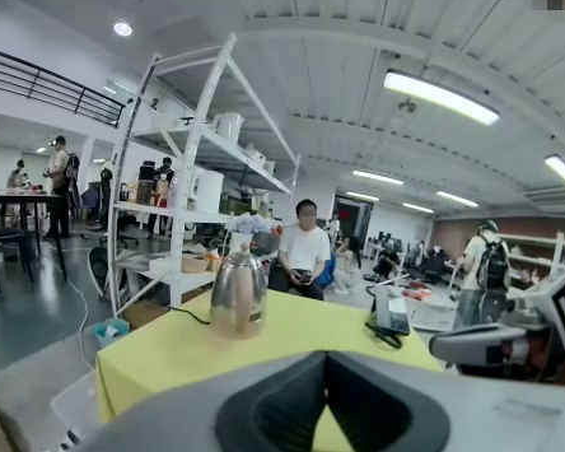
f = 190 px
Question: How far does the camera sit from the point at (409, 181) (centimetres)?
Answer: ~426.3 centimetres

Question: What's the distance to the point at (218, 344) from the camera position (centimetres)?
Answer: ~40.8 centimetres

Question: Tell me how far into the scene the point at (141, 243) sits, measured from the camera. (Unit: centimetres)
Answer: ~308.0 centimetres

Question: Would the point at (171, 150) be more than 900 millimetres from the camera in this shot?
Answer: yes

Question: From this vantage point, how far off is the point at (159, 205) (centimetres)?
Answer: ~106.5 centimetres

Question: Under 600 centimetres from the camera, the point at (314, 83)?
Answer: yes

